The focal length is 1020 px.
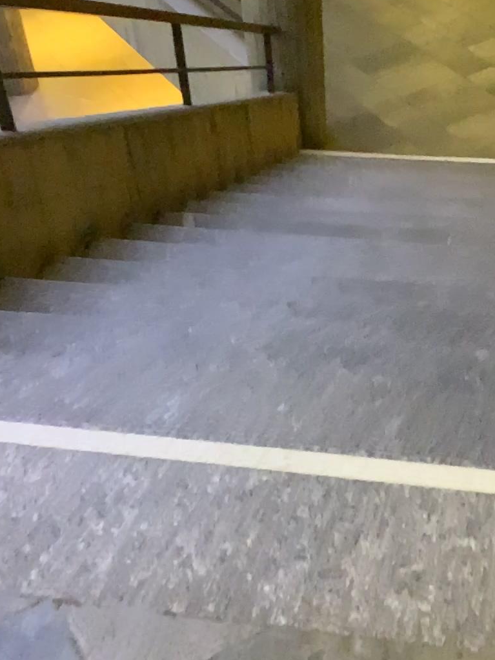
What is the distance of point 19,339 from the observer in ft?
8.17

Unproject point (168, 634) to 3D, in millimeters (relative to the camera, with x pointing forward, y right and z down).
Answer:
(1472, -113, 439)

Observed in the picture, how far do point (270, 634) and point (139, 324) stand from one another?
132 centimetres

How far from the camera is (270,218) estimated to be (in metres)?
4.20

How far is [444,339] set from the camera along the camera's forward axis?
8.09ft

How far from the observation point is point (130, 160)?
4030 mm

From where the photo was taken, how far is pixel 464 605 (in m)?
1.46

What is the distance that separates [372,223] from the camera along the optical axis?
13.4 feet

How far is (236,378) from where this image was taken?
2241mm

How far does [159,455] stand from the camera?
174cm

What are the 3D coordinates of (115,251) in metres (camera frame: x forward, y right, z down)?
(3.54, -0.45, -0.26)

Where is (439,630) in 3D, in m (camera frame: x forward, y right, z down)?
(1.43, 0.27, 0.43)

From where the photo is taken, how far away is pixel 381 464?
5.63 ft
